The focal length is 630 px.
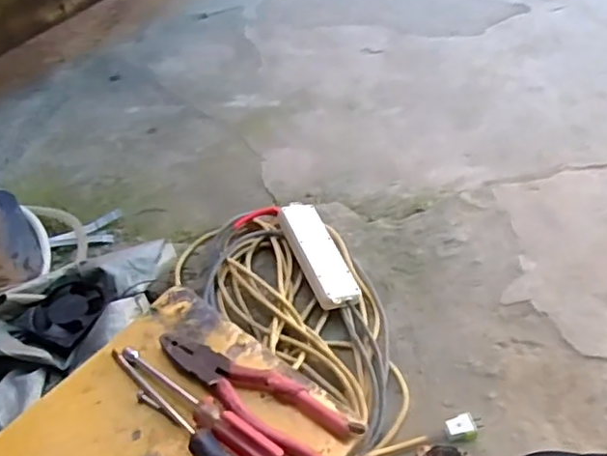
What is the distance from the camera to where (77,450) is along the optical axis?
500mm

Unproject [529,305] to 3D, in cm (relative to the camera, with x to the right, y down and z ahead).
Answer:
(39.8, 13.8, 108.9)

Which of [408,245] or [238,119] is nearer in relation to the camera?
[408,245]

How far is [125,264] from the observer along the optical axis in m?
1.060

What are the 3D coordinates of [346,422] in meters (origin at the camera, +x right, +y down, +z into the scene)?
(0.035, 0.154, 0.488)

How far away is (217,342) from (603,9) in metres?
1.755

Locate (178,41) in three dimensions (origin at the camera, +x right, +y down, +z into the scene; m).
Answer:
(-0.345, -0.512, 1.752)

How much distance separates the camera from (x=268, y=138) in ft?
4.940

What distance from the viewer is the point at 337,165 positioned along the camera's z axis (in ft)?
4.645

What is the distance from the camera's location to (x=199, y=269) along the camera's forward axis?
1.181 m

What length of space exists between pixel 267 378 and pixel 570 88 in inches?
52.36

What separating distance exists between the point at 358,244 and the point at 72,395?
0.753m

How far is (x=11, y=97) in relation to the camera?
1.506m

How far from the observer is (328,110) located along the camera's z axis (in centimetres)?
155.6

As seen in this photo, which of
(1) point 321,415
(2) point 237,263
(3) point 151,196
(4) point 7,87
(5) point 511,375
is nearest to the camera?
(1) point 321,415

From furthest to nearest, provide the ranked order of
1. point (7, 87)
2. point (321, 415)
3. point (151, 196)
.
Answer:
point (7, 87)
point (151, 196)
point (321, 415)

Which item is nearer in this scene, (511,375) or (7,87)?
(511,375)

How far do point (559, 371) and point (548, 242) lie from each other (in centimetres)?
27.9

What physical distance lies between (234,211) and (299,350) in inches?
16.09

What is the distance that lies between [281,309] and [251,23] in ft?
3.354

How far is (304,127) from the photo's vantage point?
1526mm

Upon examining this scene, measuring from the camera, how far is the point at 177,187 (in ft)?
4.531

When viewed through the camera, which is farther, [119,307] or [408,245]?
[408,245]
